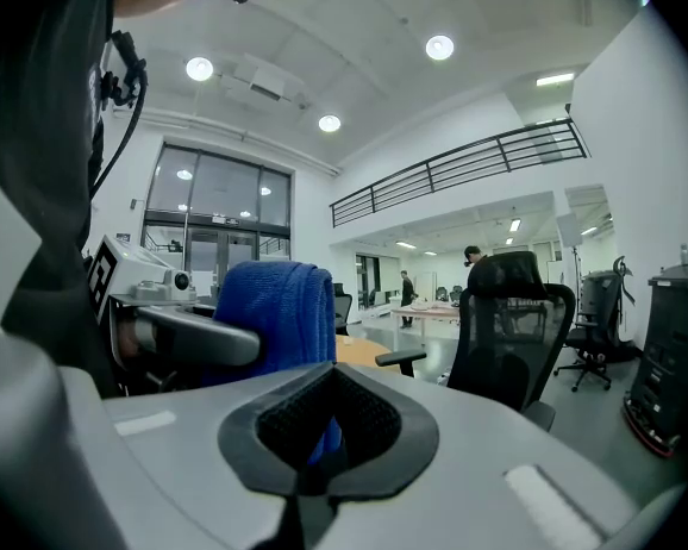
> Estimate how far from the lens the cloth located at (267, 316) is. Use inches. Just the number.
4.2
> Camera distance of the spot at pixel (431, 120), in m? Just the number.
3.132
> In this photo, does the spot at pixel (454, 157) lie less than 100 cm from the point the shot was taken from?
no
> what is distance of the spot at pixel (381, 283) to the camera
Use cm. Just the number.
670.5
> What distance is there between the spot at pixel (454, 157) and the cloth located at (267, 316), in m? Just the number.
4.303
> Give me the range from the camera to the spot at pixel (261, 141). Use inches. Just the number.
141.0
